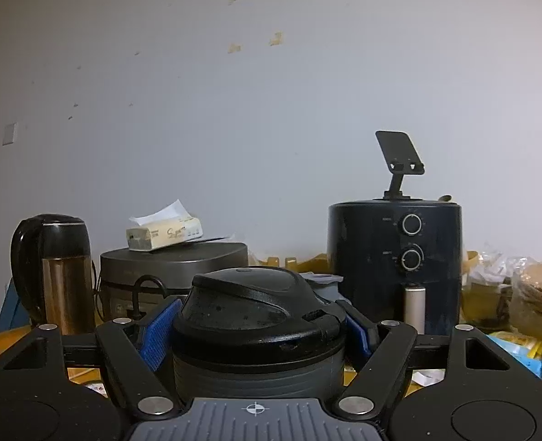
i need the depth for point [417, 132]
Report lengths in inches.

Approximately 37.2 inches.

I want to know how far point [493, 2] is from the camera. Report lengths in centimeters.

87.8 centimeters from the camera.

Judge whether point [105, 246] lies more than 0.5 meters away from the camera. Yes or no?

yes

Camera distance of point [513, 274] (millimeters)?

The camera is 556 millimeters from point [513, 274].

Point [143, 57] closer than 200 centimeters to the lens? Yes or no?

yes

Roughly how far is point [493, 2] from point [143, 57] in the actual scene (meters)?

Roughly 1.333 meters.

